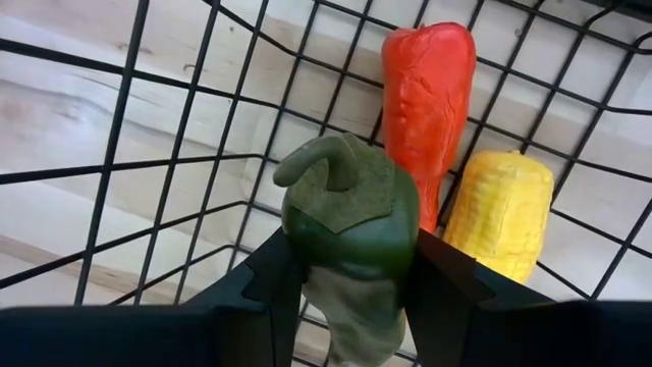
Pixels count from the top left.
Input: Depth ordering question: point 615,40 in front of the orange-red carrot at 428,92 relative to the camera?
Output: No
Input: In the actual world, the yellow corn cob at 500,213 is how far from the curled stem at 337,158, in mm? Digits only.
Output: 98
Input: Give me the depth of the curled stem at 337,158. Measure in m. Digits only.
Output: 0.082
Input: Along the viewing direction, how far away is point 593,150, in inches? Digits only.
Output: 6.9
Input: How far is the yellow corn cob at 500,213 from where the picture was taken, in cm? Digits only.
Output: 14.4
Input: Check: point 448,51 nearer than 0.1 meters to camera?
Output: No
